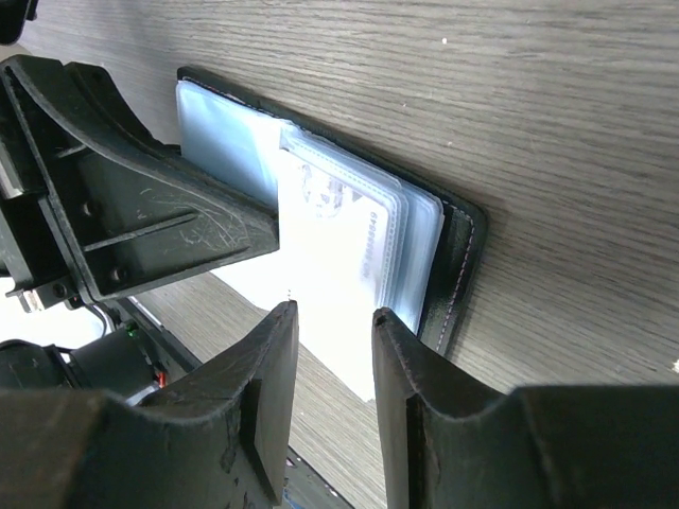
Report the depth value at the surface at x=614, y=99.
approx. 9.4 cm
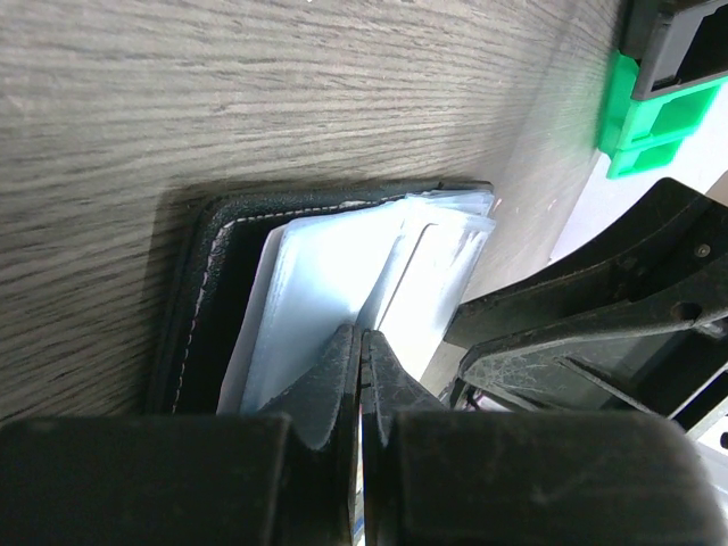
Report the depth value at the surface at x=647, y=270.
approx. 20.4 cm
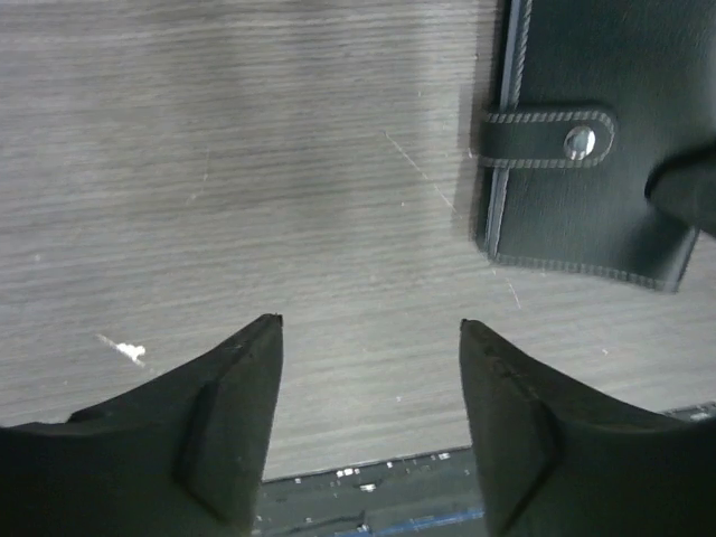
Report the depth value at the surface at x=552, y=491.
approx. 6.9 cm
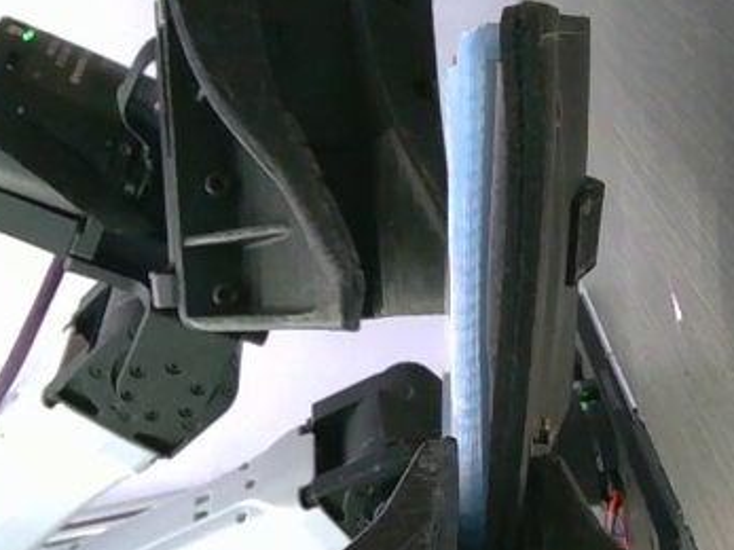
Report the depth value at the surface at x=421, y=85.
approx. 25.3 cm
